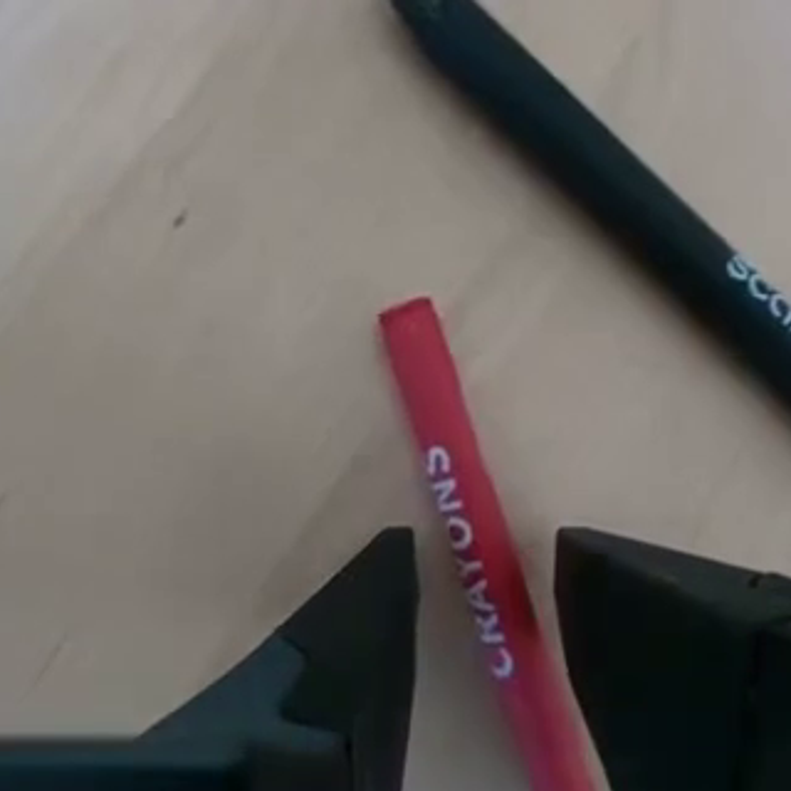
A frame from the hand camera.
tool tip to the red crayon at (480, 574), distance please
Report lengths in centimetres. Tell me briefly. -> Measured at the fingertips, my distance to the red crayon at (480, 574) is 0.4 cm.
